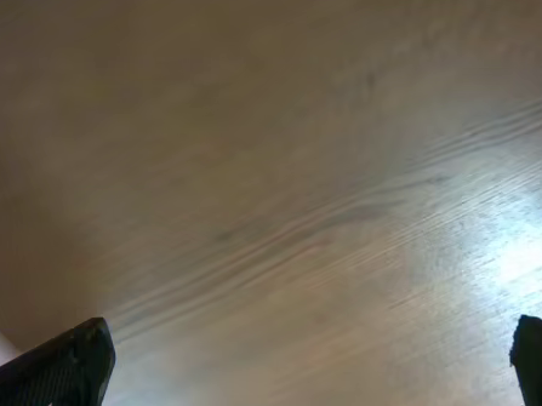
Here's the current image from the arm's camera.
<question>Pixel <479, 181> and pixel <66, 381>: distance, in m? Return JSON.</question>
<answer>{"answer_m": 0.267}</answer>
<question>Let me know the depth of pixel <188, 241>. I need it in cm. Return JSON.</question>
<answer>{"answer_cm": 28.5}</answer>
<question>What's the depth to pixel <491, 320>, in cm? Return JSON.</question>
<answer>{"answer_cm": 29.9}</answer>
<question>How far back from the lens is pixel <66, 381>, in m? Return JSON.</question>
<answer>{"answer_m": 0.083}</answer>
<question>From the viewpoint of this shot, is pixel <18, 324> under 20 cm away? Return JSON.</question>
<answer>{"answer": false}</answer>
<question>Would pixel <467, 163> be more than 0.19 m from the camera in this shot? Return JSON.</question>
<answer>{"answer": true}</answer>
